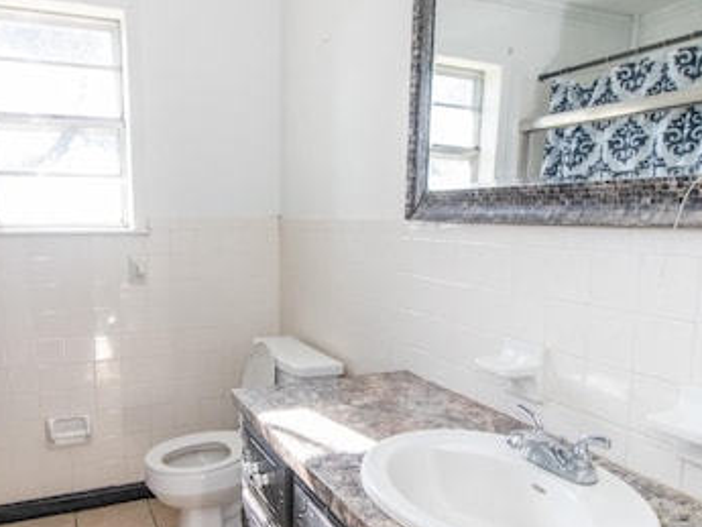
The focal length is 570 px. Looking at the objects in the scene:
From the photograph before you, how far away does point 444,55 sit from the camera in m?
1.62

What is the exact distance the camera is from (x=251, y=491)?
58.4 inches

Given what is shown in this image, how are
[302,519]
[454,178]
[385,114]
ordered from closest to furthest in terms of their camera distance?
[302,519] → [454,178] → [385,114]

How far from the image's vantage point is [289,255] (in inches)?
102

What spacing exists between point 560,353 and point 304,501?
0.64 meters

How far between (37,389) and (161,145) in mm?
1171

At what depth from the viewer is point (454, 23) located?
1.59 m

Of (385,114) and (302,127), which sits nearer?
(385,114)

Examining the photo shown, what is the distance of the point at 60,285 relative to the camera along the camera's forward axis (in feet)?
7.47

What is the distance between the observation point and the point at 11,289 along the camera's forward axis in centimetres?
219

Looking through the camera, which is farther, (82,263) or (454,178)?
(82,263)

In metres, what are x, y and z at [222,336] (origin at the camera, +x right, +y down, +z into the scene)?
(-0.61, 0.35, 2.62)

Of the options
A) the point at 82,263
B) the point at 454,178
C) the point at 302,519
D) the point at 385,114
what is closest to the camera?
the point at 302,519

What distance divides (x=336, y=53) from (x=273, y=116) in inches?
22.4

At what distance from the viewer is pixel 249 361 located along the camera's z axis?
2.53 m

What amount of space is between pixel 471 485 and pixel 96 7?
2.29 meters

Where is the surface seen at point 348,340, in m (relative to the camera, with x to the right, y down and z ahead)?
(-0.02, 0.29, 2.11)

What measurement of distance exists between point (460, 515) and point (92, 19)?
93.8 inches

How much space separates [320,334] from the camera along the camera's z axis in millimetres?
2321

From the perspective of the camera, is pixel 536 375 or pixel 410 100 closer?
pixel 536 375

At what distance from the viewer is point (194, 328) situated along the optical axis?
2550mm

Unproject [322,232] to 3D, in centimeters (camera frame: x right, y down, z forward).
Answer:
(-12, -12, 229)

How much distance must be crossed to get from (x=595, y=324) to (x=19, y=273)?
2.10m
